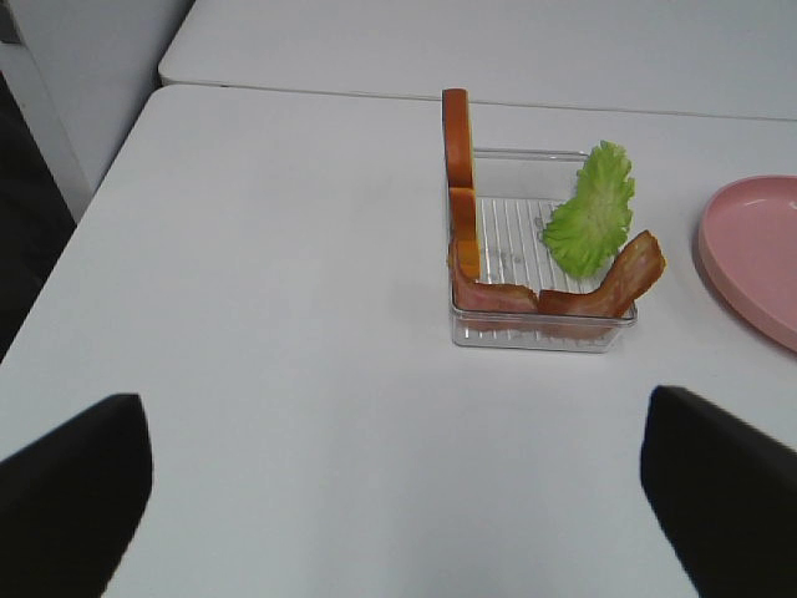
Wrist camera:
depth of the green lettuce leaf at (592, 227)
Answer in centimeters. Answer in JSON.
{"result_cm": 52.4}
